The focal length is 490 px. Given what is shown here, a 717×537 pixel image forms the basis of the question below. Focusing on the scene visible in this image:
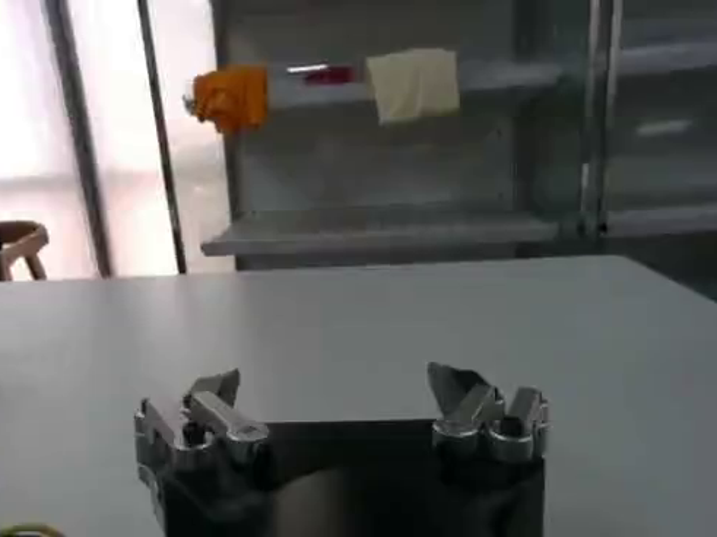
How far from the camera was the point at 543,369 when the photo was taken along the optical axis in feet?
1.23

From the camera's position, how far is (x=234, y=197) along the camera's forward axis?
1577mm

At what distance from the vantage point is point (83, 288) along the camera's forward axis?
68.8 centimetres

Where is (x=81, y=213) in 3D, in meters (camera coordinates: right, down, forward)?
(-1.151, -0.227, 1.924)

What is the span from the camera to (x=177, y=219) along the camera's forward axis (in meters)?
1.14

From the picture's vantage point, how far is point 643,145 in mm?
1439

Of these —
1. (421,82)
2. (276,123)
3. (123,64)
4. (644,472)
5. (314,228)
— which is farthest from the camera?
(123,64)

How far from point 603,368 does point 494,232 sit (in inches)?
33.62

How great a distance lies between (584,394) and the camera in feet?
1.11

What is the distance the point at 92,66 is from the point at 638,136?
1860mm

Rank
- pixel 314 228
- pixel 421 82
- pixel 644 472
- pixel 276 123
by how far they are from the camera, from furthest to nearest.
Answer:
pixel 276 123
pixel 314 228
pixel 421 82
pixel 644 472

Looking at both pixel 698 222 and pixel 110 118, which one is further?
pixel 110 118

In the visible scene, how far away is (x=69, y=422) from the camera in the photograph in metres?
0.33

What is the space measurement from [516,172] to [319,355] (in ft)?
4.11

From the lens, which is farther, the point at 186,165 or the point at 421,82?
the point at 186,165

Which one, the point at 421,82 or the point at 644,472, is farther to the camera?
the point at 421,82

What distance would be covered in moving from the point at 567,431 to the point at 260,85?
3.530 feet

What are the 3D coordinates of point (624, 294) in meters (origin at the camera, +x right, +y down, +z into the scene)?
(0.280, 0.027, 0.528)

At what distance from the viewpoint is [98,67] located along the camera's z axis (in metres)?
1.75

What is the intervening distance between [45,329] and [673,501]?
0.58m

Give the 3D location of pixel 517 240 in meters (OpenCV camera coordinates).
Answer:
(0.385, -0.069, 1.208)

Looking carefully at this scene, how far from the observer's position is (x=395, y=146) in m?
1.51

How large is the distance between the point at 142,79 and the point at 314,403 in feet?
5.84
